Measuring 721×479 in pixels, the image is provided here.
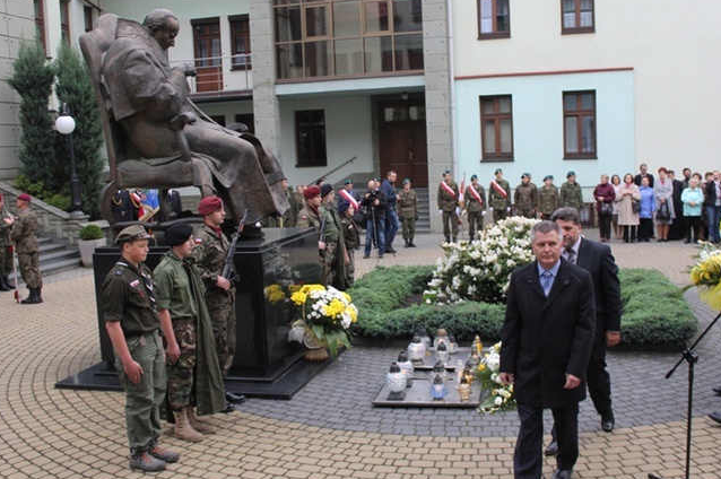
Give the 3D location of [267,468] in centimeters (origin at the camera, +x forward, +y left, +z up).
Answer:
(563, 69, -170)

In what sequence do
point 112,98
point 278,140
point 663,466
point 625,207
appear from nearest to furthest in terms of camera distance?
point 663,466 → point 112,98 → point 625,207 → point 278,140

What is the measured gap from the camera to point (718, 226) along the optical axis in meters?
18.8

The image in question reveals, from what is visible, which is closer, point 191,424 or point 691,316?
point 191,424

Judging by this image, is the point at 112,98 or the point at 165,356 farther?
the point at 112,98

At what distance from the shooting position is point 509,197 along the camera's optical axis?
20702 millimetres

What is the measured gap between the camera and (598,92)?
900 inches

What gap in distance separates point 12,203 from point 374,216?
9.68m

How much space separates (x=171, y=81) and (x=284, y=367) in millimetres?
3254

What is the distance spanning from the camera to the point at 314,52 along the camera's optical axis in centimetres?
2499

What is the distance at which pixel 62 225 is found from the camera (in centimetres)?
1956

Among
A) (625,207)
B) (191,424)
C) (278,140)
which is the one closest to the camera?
(191,424)

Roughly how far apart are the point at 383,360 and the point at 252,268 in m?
2.06

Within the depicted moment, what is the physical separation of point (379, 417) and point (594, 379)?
6.33ft

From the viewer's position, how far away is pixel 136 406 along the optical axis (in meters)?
5.58

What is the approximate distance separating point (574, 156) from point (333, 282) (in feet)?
46.2

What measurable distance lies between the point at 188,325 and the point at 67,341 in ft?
15.8

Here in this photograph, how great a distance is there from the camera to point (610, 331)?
569 centimetres

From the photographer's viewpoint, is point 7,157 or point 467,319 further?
point 7,157

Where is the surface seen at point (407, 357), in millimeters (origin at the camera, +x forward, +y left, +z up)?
(8380, -523, -1315)

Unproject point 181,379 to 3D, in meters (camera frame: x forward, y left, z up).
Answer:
(6.19, 1.46, -1.14)

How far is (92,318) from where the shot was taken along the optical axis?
11.8 metres

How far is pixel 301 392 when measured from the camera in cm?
752
